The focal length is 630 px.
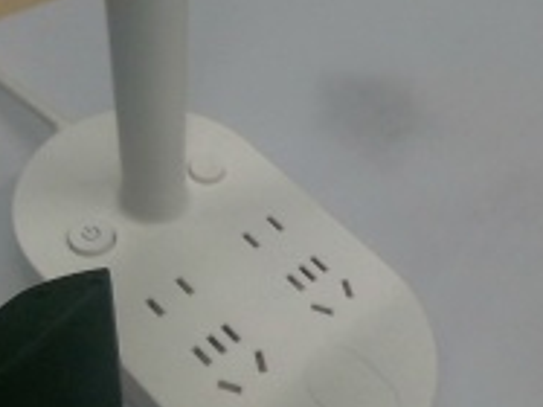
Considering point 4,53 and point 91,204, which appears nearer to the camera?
point 91,204

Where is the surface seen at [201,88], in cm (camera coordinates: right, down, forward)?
(-3.4, -5.8, 33.2)

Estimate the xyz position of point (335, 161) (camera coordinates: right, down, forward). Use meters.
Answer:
(0.032, -0.020, 0.313)

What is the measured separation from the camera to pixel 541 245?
29.6 cm

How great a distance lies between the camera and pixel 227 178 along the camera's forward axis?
0.257m

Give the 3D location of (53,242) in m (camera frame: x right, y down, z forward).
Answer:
(-0.075, 0.014, 0.230)

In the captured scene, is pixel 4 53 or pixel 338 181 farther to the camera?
pixel 4 53

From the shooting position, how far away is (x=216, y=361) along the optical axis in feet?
0.684

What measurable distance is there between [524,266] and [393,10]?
0.191 metres

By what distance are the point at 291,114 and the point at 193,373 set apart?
0.536 feet

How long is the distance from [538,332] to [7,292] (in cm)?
22.0

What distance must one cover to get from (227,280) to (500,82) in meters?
0.231

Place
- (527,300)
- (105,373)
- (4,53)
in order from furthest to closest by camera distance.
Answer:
(4,53) > (527,300) > (105,373)

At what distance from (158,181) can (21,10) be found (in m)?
0.179

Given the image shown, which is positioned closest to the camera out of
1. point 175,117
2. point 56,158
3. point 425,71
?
point 175,117

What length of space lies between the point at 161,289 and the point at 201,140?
7.1 cm

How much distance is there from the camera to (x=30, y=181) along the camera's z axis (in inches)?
9.68

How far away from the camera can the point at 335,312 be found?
0.740 feet

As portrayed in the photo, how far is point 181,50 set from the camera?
18.8 centimetres

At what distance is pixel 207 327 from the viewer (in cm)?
21.6

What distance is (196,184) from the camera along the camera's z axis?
0.253 metres

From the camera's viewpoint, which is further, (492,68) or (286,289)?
(492,68)

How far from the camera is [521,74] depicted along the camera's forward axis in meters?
0.377
